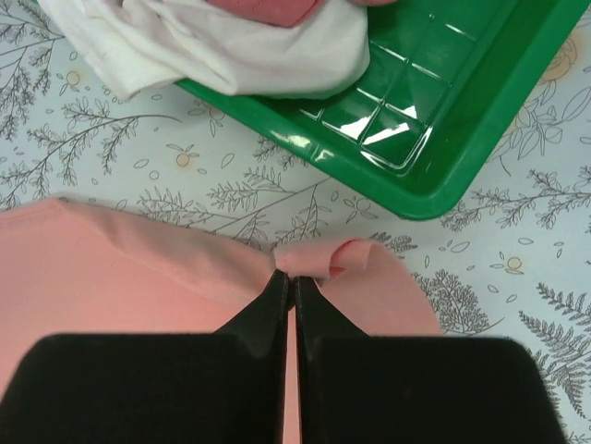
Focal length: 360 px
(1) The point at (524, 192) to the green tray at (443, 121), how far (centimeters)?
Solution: Approximately 6.2 centimetres
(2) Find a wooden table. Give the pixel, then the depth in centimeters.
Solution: No wooden table in this image
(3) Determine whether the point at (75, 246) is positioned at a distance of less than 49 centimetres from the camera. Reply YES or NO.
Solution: YES
